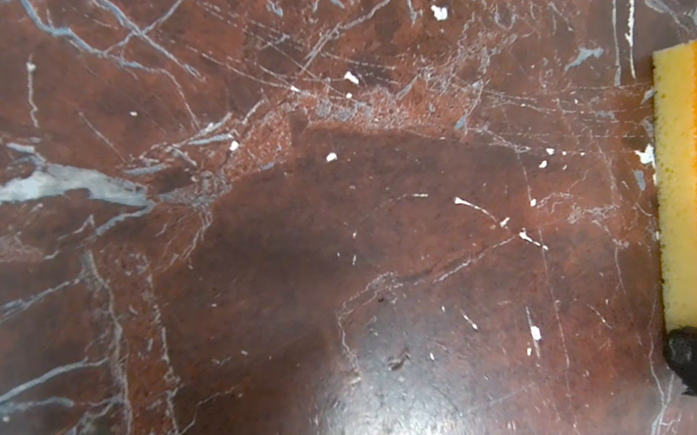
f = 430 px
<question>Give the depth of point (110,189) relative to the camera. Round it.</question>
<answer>0.12 metres</answer>
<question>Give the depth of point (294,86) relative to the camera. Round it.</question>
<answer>0.14 metres</answer>
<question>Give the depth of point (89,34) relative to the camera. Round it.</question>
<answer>0.12 metres</answer>
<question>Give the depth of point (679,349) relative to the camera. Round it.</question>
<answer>0.18 metres</answer>
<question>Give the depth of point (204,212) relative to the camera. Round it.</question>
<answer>0.12 metres</answer>
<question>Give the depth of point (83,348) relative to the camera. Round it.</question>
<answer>0.11 metres</answer>
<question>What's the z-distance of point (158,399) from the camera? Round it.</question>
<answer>0.12 metres</answer>
